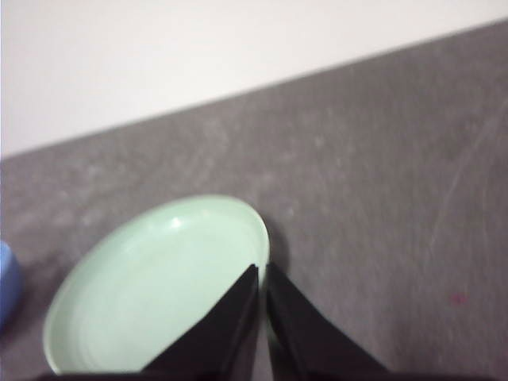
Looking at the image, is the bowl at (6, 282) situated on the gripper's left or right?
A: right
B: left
B
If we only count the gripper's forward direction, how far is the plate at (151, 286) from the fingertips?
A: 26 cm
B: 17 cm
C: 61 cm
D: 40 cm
B
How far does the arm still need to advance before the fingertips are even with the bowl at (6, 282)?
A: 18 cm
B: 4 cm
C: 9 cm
A
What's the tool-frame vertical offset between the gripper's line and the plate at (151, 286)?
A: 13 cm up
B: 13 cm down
B
